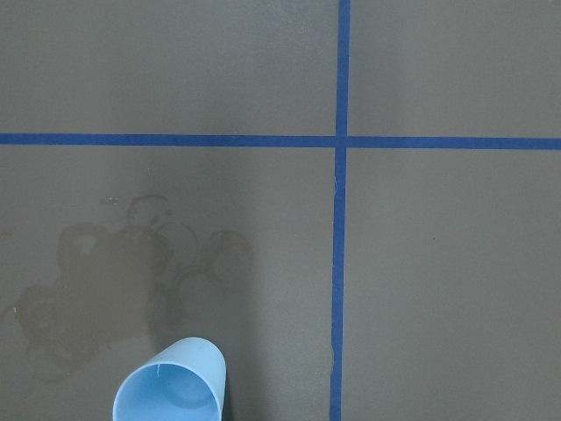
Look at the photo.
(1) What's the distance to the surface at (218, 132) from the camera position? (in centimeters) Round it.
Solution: 36
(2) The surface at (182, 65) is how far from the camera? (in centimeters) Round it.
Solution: 35
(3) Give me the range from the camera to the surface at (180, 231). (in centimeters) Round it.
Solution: 36
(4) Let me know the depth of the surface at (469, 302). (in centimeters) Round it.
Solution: 36
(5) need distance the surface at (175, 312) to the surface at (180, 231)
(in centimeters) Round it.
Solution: 7
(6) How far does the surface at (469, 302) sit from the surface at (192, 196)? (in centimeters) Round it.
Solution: 26
